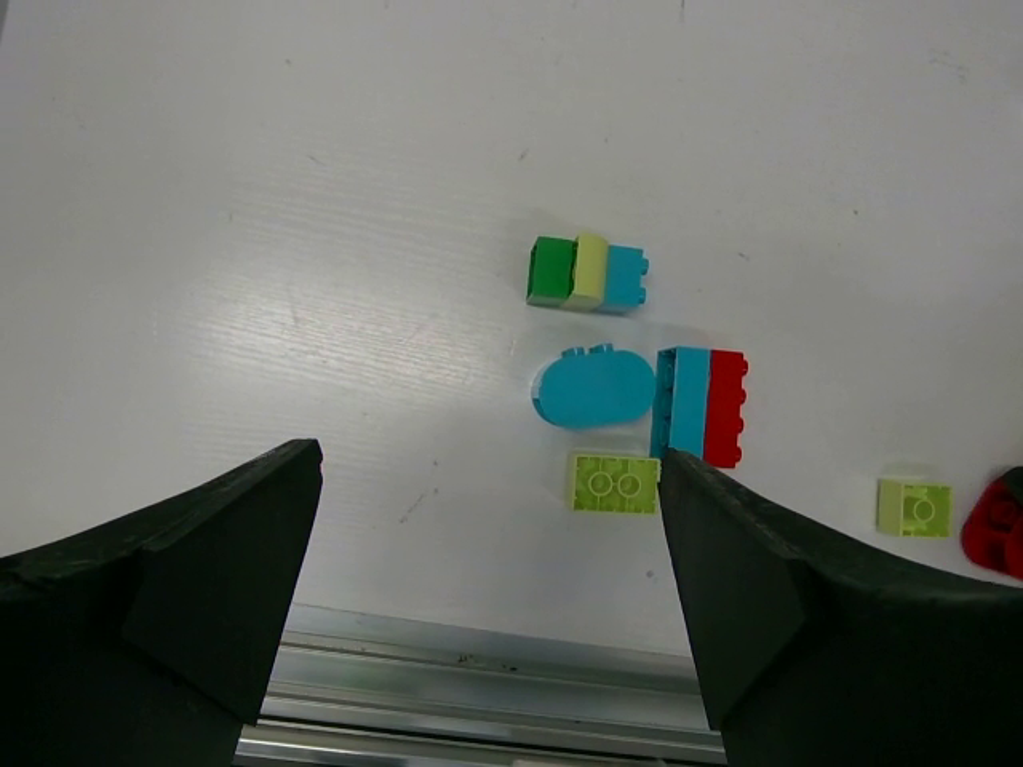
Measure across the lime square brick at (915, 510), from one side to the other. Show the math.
Actual size: about 3.1 cm
Edge pixels: (915, 481), (915, 536)
Apparent size = 536 - 481 = 55 px
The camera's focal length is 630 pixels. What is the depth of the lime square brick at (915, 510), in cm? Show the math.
Depth = focal length * actual size / apparent size = 630 * 3.1 / 55 = 35.5 cm
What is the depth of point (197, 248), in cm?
34.1
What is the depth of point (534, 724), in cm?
35.9
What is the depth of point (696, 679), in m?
0.367
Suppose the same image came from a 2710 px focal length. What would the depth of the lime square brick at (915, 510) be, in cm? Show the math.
Depth = focal length * actual size / apparent size = 2710 * 3.1 / 55 = 152.7 cm
